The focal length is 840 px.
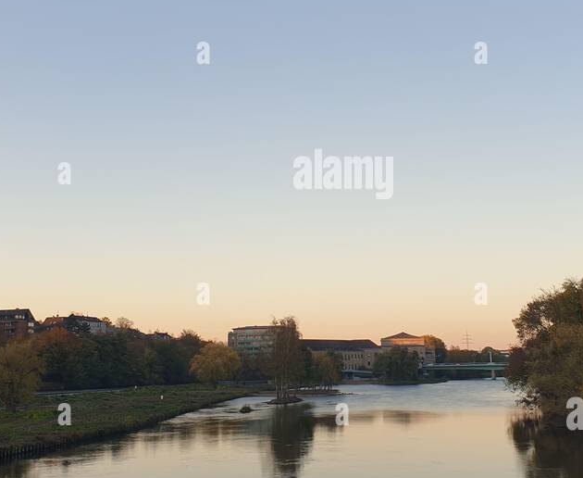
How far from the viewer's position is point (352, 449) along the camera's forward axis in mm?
63349

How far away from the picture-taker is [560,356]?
239ft

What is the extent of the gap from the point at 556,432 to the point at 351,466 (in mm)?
24191

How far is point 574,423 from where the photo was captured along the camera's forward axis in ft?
198

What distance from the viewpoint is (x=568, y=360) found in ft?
211

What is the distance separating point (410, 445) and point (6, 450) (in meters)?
30.0

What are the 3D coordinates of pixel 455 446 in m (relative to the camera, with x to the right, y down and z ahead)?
(12.68, 15.87, 63.94)

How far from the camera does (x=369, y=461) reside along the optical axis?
184 ft

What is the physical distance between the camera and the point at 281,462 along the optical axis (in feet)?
186

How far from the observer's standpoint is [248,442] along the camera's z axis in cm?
6974

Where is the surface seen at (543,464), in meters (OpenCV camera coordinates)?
(15.75, 14.03, 51.55)

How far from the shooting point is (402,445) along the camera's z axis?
65.6 metres

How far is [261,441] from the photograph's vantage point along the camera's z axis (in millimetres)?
70554

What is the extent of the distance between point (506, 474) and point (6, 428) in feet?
147

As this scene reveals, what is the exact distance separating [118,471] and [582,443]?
109 ft

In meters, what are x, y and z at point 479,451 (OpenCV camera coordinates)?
(13.60, 15.27, 59.79)

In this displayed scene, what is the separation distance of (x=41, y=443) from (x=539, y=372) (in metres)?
43.4
